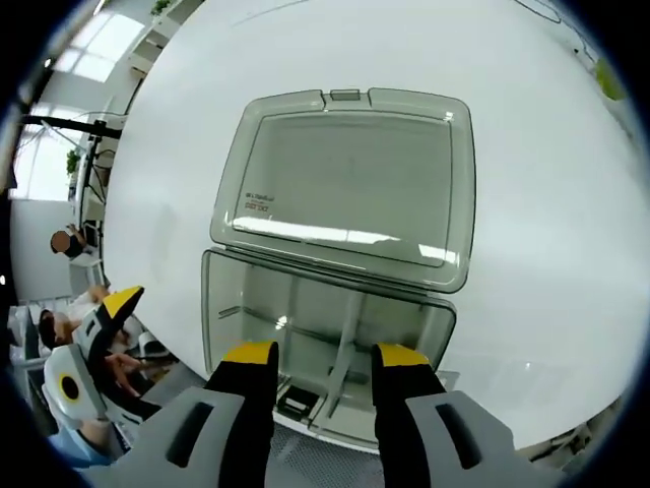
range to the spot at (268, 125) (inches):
5.4
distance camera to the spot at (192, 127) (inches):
8.1
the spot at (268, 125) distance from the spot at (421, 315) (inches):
6.8
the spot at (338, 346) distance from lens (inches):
5.9
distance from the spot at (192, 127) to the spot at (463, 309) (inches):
13.5
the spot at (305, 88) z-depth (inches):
6.1
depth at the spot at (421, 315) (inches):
5.1
